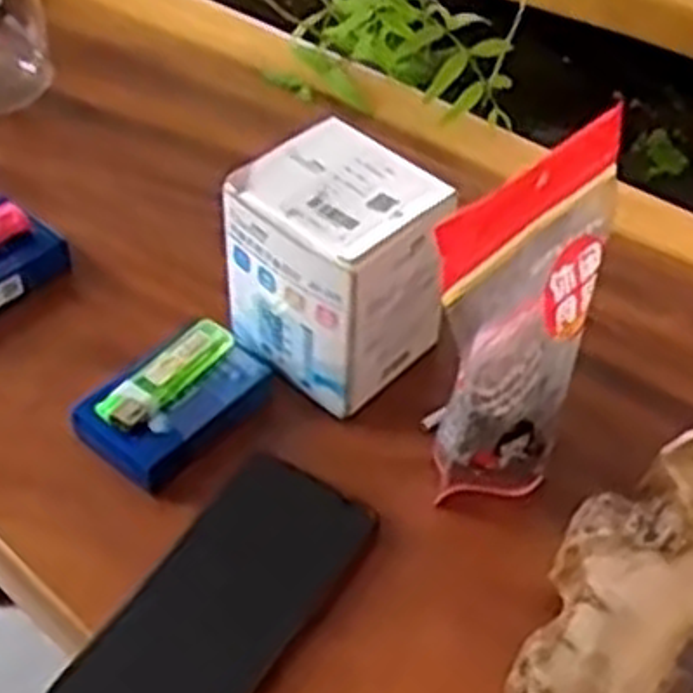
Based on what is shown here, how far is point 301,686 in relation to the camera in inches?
19.86

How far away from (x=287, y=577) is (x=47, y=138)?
386mm

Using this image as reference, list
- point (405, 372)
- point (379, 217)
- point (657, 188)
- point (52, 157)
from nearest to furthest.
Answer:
point (379, 217) → point (405, 372) → point (52, 157) → point (657, 188)

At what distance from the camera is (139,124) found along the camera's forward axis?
0.82 m

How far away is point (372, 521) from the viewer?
1.867ft

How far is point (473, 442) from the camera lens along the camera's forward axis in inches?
21.53

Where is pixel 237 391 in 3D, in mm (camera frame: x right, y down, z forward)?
(-57, 24, 614)

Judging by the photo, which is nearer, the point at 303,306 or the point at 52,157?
the point at 303,306

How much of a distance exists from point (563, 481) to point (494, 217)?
19.5cm

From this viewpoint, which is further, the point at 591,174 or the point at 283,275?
the point at 283,275

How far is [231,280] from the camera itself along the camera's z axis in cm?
62.1

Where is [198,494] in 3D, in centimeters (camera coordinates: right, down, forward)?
(-7.4, 7.5, 58.9)

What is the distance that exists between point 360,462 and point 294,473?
0.04 m

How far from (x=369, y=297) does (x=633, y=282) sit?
0.19 m

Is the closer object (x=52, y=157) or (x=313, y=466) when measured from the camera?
(x=313, y=466)

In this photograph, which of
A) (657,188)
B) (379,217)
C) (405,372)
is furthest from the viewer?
(657,188)

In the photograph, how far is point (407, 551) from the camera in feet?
1.85

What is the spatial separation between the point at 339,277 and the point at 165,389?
11.5 cm

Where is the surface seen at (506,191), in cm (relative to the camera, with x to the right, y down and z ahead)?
(6.4, -6.2, 46.3)

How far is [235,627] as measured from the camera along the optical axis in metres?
0.52

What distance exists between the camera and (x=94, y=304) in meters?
0.69

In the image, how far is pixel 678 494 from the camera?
0.54 meters

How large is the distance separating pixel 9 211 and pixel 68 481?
0.544 feet
